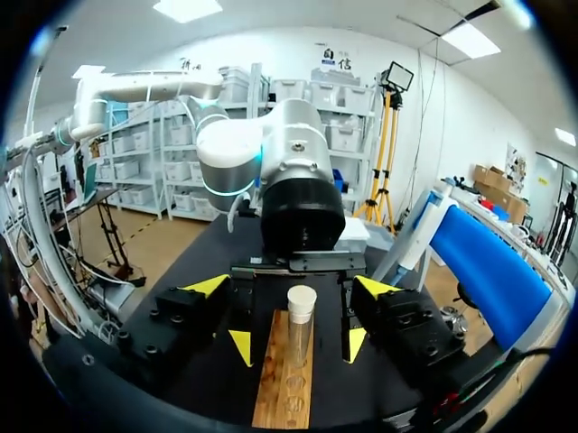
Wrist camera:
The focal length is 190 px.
Between pixel (221, 329) and pixel (230, 110), the one more in the foreground is pixel (221, 329).
Between pixel (420, 285) and pixel (417, 139), the one lying at greater depth is pixel (417, 139).
As the crow flies, pixel (221, 329) to pixel (230, 110) is 89 in.
Weighing pixel (311, 267) against pixel (408, 166) for camera distance, the nearer is pixel (311, 267).
The camera depth at pixel (234, 224) is 27 in.
